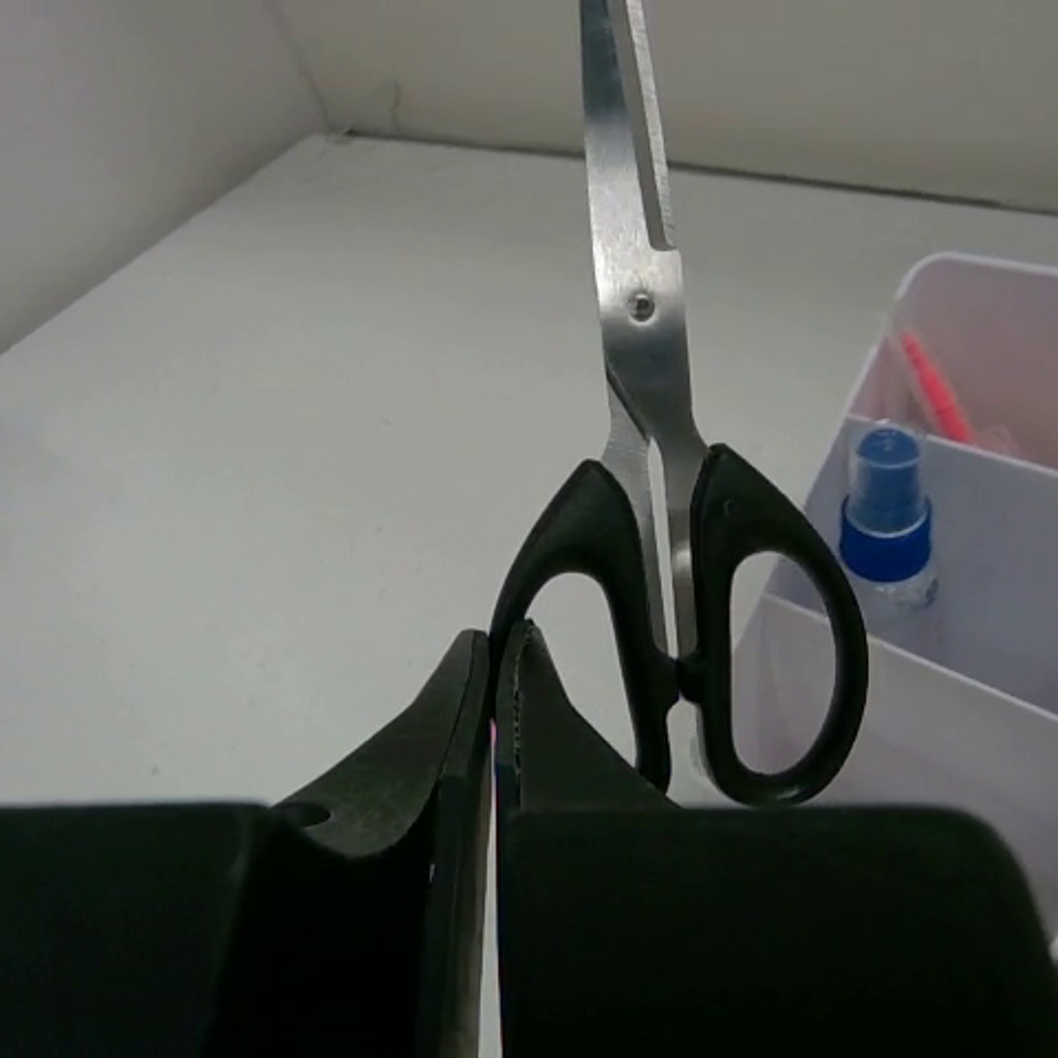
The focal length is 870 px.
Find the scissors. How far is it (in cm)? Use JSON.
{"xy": [730, 516], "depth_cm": 14.1}
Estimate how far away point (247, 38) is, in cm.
78.5
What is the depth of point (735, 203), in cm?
53.9
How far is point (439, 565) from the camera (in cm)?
40.2
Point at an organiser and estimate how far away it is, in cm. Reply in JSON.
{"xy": [1032, 710], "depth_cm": 19.4}
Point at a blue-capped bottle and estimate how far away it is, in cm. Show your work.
Pixel: (887, 516)
Opposite edges: (841, 543), (931, 535)
Apparent span = √((931 − 841)² + (543 − 535)²) = 90 px
Actual span ≈ 2.1 cm
Depth = focal length × actual span ÷ apparent span = 870 × 2.1 ÷ 90 = 20.3 cm
